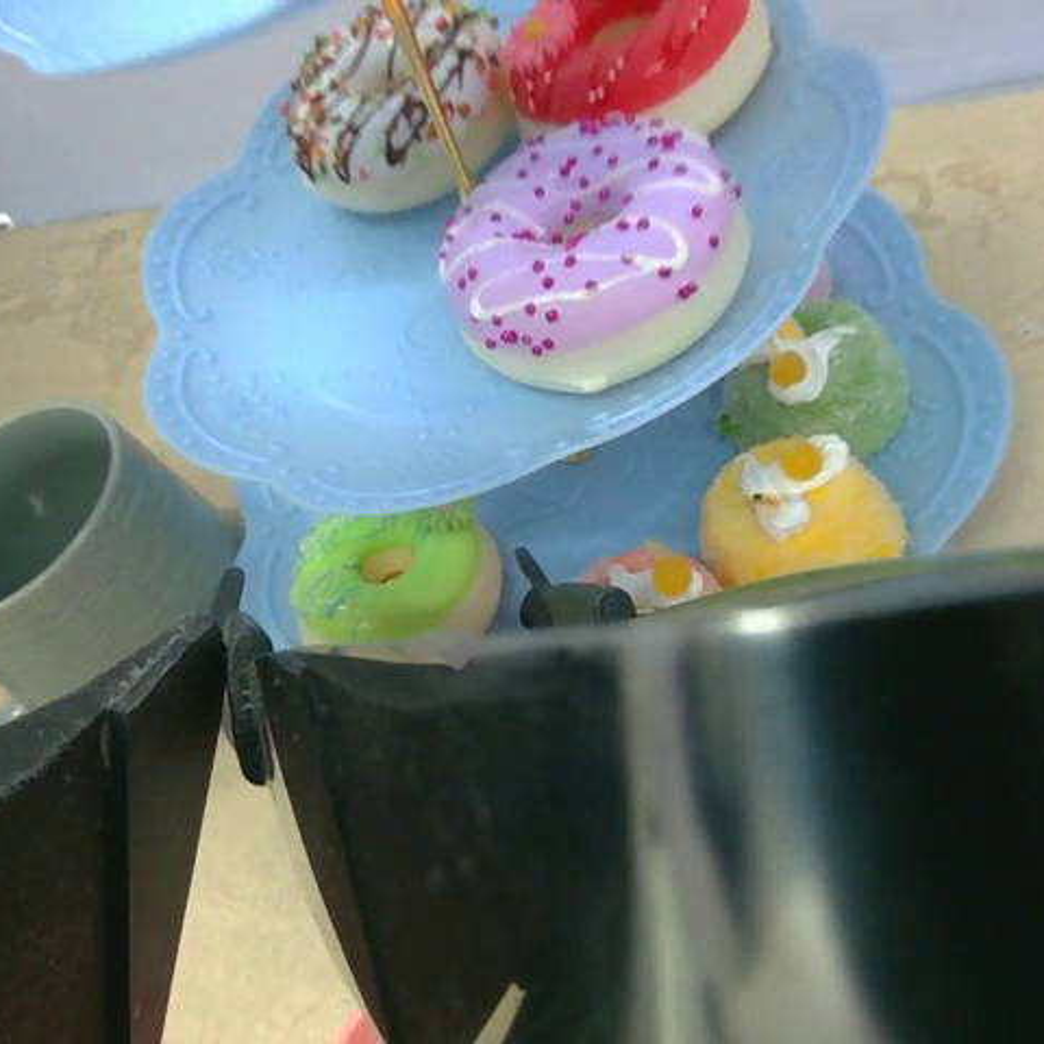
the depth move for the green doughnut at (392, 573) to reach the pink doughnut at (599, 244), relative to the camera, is closer
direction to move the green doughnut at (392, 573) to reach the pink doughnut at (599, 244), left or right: right
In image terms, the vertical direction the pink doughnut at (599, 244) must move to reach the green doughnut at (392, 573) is down.
